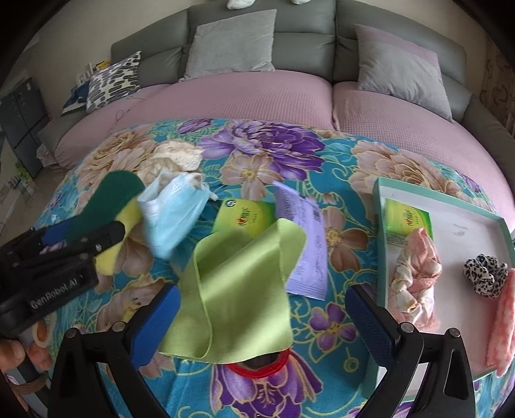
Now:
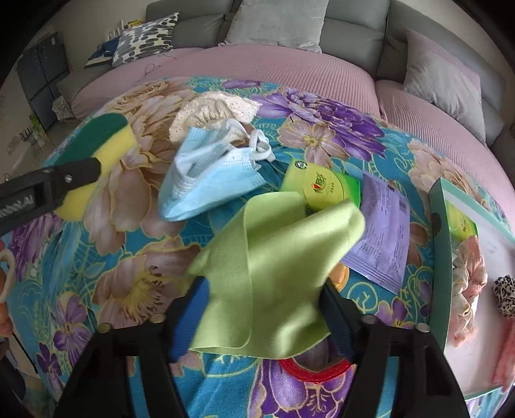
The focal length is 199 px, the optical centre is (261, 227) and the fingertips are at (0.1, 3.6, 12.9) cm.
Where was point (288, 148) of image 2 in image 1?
[228, 185]
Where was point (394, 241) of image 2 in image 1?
[313, 253]
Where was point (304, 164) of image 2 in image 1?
[233, 201]
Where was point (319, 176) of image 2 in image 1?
[244, 210]
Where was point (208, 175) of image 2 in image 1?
[165, 223]
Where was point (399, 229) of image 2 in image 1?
[316, 239]
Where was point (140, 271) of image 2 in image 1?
[127, 302]
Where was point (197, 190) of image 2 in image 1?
[158, 237]
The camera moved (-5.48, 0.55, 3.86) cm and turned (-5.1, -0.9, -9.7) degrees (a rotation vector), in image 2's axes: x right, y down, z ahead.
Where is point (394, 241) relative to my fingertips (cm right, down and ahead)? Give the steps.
Same point in image 1: (313, 253)
Lens distortion: too large to triangulate
Estimated depth ≈ 13.1 cm
Right of the camera ≈ 10.5 cm
Down from the camera ≈ 1.1 cm
From the fingertips = (right, down, depth) - fingertips = (10.5, 1.1, 13.1) - (0.1, 3.6, 12.9) = (10.4, -2.5, 0.2) cm
Between the fingers? no
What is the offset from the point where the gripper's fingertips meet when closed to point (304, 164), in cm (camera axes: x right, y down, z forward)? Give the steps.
Same point in image 1: (233, 201)
Lens distortion: small
With the camera's turn undone = (233, 201) rotated by (5.1, 0.9, 9.7) degrees = (242, 179)
Shift in x = 242 - 304 = -62 px
Pixels from centre = 242 - 261 = -19 px
Depth = (focal length * move right - pixels from centre * move ahead) / shift = (199 * (-5.48) - (-19) * 3.86) / (-62) = (-1090.52 - (-73.34)) / (-62) = -1017.18 / (-62) = 16.4 cm
Right of the camera ≈ 3.8 cm
Down from the camera ≈ -5.5 cm
From the fingertips = (right, down, depth) - fingertips = (3.8, -5.5, 16.4) - (0.1, 3.6, 12.9) = (3.7, -9.1, 3.5) cm
Between the fingers? no
